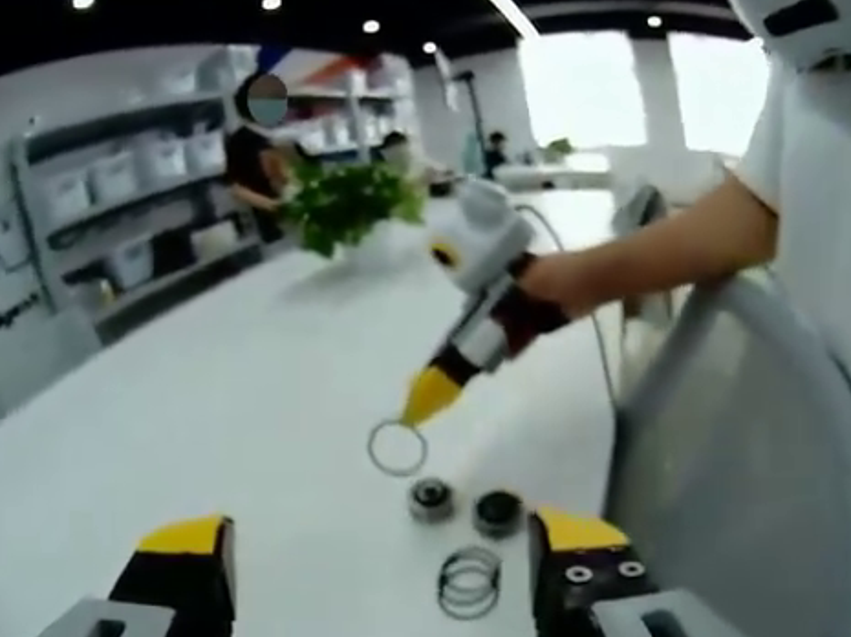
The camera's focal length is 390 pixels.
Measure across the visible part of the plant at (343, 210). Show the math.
Real span ≈ 34.9 cm
Edge pixels: (282, 210), (421, 210)
Apparent span = 421 − 282 = 139 px
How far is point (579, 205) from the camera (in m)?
1.318
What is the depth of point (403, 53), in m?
4.078
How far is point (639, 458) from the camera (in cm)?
30.3
